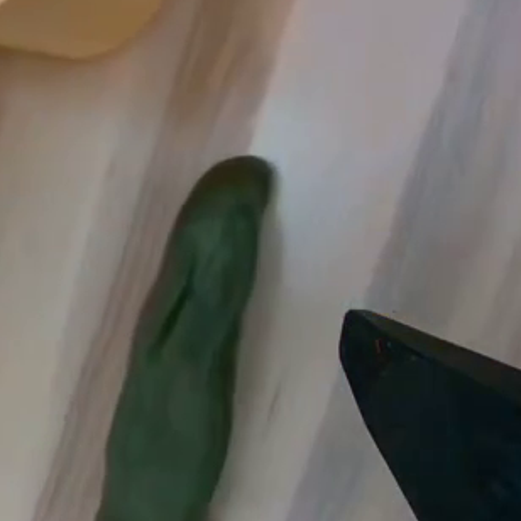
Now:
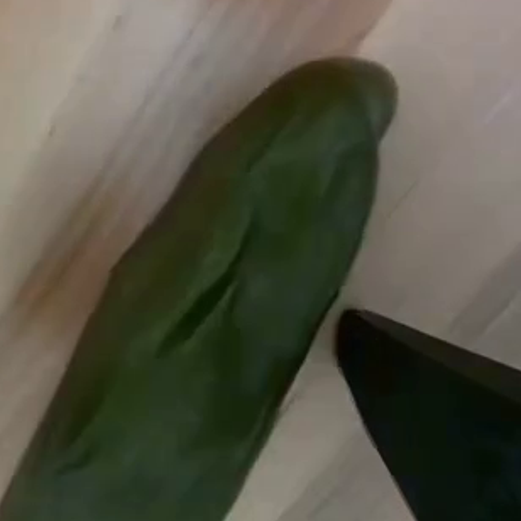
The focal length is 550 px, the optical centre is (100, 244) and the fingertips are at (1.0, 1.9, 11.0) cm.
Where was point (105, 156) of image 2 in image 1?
[119, 255]
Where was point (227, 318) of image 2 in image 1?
[188, 327]
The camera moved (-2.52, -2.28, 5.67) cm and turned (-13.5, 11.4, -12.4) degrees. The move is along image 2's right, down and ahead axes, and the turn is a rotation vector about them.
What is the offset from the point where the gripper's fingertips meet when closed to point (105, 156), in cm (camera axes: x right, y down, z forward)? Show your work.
Match in image 1: (119, 255)
Lens distortion: small
With the camera's turn undone = (119, 255) rotated by (13.5, -11.4, 12.4) degrees = (20, 115)
Shift in x = 20 - 105 = -85 px
Pixels from centre = 20 - 100 = -80 px
Depth = (focal length * move right - pixels from centre * move ahead) / shift = (550 * (-2.52) - (-80) * 5.67) / (-85) = (-1386 - (-453.6)) / (-85) = -932.4 / (-85) = 11.0 cm
Right of the camera = (x - centre x) * depth / focal length = (105 - 100) * 11.0 / 550 = 0.1 cm
Down from the camera = (y - centre y) * depth / focal length = (156 - 244) * 11.0 / 550 = -1.8 cm
Offset = (right, down, depth) - fingertips = (0.1, -1.8, 11.0) - (1.0, 1.9, 11.0) = (-0.9, -3.7, 0.0) cm
Would closing now pinch that exact spot? no
